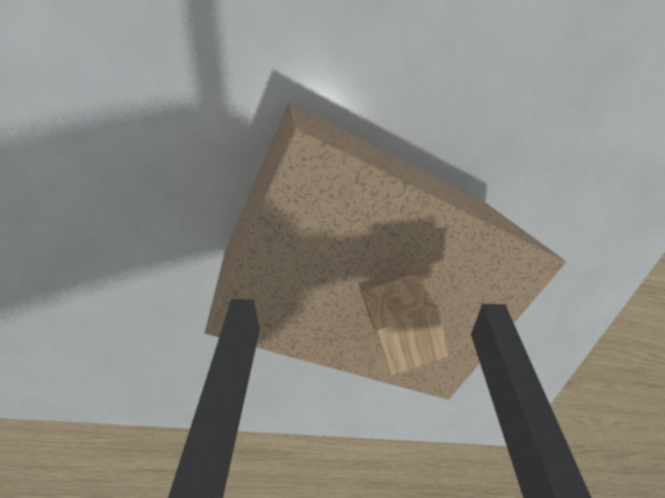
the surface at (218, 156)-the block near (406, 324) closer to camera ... the block near (406, 324)
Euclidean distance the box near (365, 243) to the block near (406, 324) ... 4 centimeters
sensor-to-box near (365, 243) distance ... 17 centimeters
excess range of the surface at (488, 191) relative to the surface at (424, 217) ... 9 centimeters
